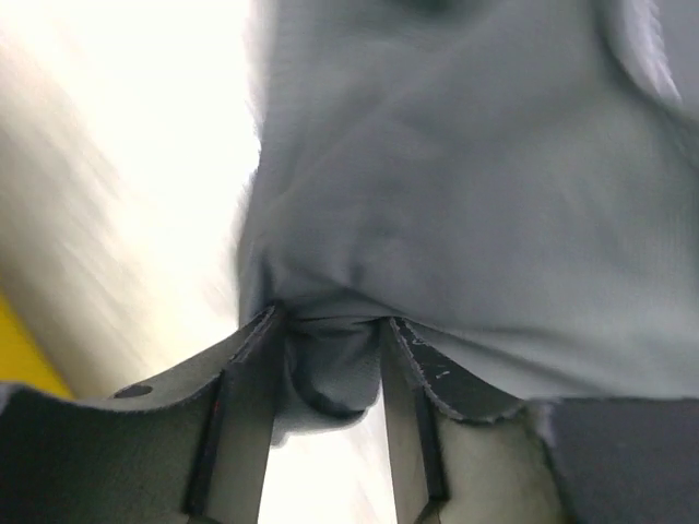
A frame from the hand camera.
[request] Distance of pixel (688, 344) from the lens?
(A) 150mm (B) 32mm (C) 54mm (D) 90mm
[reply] A
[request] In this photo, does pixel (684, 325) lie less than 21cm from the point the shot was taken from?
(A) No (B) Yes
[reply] B
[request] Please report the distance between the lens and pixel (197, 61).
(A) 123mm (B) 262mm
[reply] A
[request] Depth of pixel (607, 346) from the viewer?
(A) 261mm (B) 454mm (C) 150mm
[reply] C
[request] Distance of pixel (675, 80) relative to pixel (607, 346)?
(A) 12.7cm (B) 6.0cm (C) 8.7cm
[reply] C
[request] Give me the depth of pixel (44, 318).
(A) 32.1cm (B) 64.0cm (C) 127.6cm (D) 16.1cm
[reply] D
